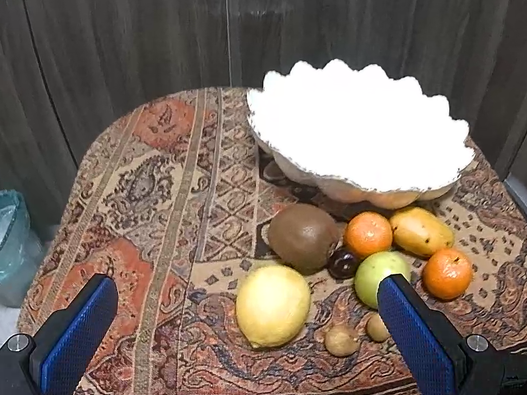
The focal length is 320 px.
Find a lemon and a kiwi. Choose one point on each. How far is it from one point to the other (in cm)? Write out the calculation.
Lemon: pixel (275, 297), depth ~ 20.6 cm
Kiwi: pixel (303, 234), depth ~ 25.6 cm
Offset across the image ~ 4.5 cm
Depth offset = 25.6 - 20.6 = 5.0 cm
Distance = sqrt(offset across the image**2 + depth offset**2) = sqrt(4.5**2 + 5.0**2) = 6.7 cm
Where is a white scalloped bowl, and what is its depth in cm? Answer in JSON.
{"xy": [309, 115], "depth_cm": 44.5}
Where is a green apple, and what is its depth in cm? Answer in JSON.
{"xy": [381, 264], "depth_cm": 23.1}
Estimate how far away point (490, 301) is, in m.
0.23
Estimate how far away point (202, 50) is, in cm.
59.0
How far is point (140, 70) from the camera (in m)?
0.59
